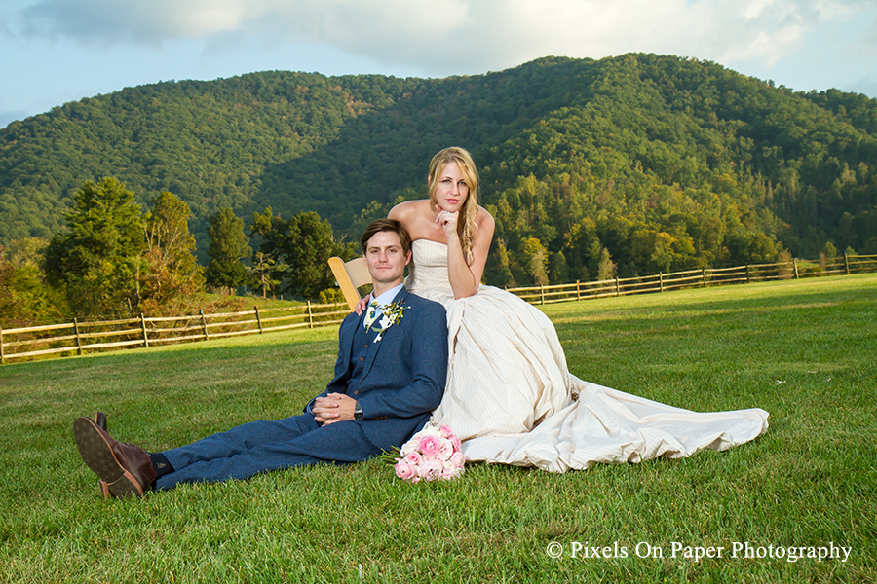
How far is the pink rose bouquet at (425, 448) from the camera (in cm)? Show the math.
Edge pixels: (394, 466), (464, 466)
Actual size ≈ 30.8 cm
Size in pixels = 464 - 394 = 70 px
Focal length ≈ 550 px
Distance from the camera = focal length × actual size / size in pixels = 550 × 30.8 / 70 = 242.0 cm
